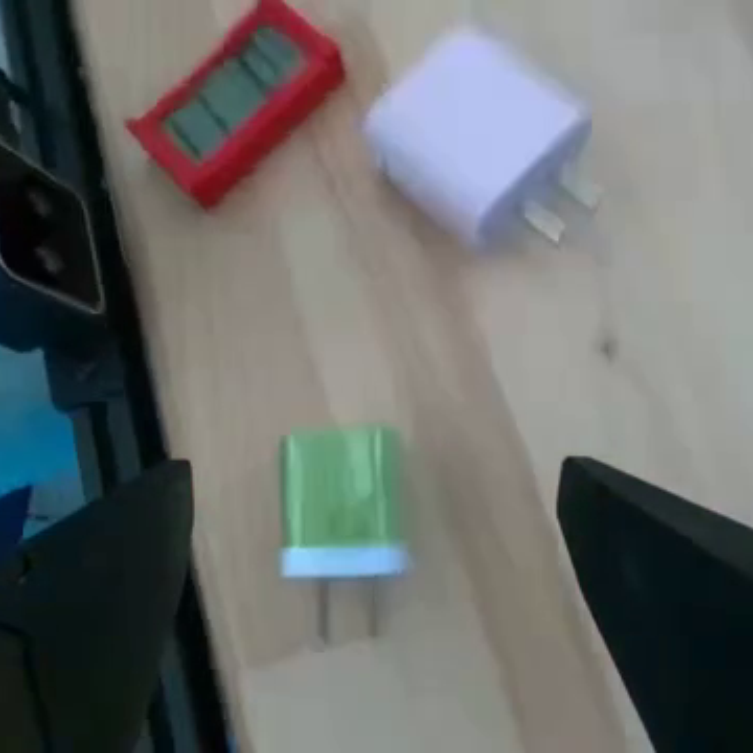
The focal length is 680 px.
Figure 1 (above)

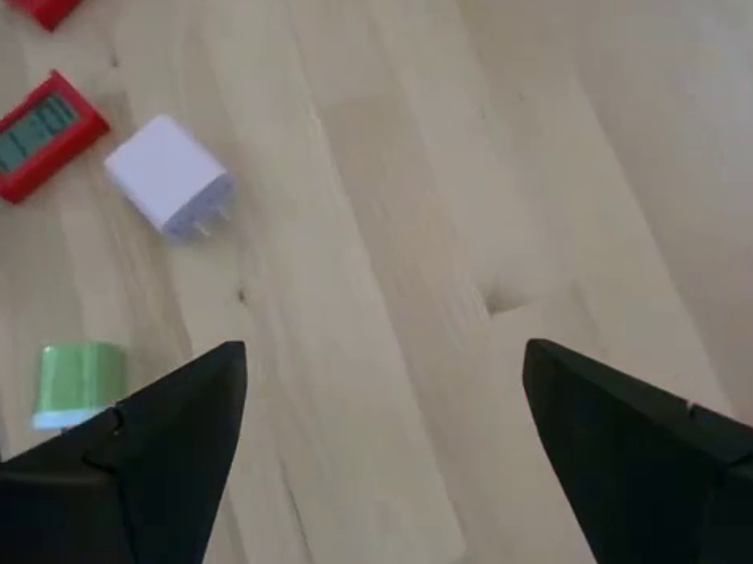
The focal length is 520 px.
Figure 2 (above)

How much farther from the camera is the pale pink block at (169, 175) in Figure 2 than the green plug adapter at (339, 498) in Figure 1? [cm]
7.3 centimeters.
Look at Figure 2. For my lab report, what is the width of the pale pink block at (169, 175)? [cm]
Approx. 5.2 centimeters.
